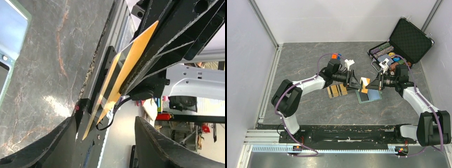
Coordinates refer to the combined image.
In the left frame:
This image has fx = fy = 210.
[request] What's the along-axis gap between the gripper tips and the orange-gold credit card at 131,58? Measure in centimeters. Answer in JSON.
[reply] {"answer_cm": 3.2}
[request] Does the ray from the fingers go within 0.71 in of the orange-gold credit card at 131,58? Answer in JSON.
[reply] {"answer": false}
